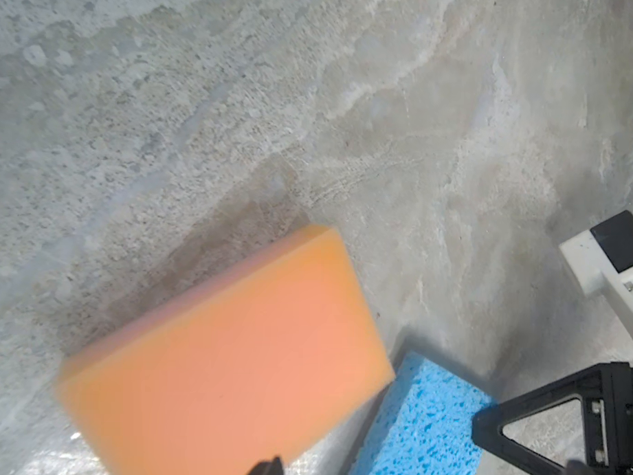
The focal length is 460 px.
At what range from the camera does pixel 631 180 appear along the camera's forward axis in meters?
0.297

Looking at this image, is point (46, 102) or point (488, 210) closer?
point (46, 102)

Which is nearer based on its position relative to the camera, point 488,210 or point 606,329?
point 488,210

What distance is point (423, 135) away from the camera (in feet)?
0.752

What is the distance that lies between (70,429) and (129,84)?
0.117 m

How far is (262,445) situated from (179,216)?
87 mm

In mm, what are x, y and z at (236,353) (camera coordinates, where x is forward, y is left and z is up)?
(177, 26, -38)

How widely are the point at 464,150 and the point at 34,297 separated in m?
0.192

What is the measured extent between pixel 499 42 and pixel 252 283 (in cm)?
18.2

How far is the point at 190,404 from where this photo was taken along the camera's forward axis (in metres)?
0.173

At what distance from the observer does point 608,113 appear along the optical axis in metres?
0.280

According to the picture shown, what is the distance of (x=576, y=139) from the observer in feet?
0.889

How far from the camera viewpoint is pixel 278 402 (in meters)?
0.184

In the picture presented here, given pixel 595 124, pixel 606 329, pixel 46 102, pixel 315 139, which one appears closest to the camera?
pixel 46 102

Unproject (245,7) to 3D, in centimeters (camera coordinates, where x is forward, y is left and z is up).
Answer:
(19.4, 2.6, 8.6)

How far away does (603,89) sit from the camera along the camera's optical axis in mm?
276

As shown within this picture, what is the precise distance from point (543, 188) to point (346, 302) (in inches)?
6.20

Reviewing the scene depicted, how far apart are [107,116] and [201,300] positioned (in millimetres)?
69

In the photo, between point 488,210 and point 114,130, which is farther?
point 488,210

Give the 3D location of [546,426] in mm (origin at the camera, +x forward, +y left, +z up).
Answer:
(288, -155, -120)

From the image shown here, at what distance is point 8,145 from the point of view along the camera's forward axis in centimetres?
17.5

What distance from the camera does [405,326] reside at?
0.783ft

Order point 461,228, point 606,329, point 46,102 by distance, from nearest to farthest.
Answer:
point 46,102, point 461,228, point 606,329
